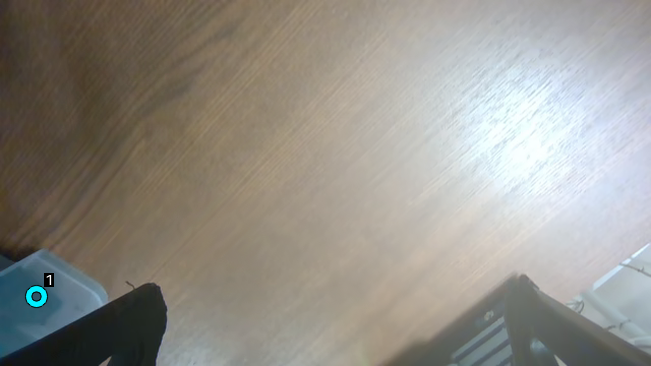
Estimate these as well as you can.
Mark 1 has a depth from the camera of 27.3 cm.
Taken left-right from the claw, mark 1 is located 24.0 cm to the left.
